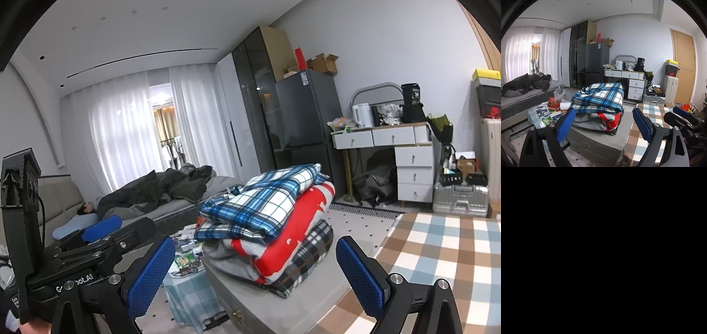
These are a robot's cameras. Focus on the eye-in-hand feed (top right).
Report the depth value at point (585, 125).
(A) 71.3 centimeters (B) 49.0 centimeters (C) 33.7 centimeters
(C) 33.7 centimeters

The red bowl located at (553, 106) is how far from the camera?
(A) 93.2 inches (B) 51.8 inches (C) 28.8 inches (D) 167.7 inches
(C) 28.8 inches

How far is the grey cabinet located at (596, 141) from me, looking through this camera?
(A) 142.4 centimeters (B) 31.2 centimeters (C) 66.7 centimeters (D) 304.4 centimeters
(B) 31.2 centimeters

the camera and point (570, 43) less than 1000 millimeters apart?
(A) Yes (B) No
(B) No

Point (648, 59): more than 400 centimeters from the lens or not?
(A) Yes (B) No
(B) No

